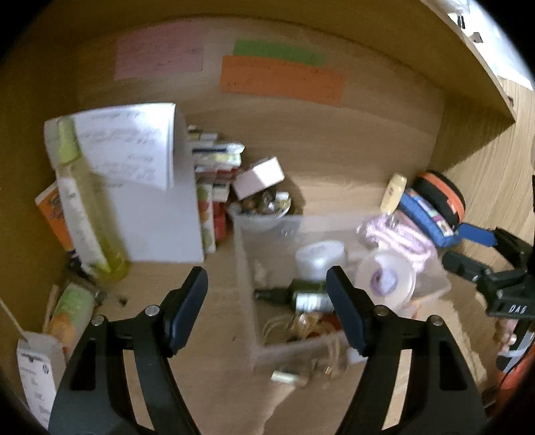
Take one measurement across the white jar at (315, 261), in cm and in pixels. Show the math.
True size ≈ 6.5 cm
Edges: (296, 265), (347, 256)
Apparent size = √((347 − 296)² + (265 − 256)²) = 52 px
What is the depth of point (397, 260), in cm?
17.1
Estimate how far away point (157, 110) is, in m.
0.121
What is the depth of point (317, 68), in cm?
26.3
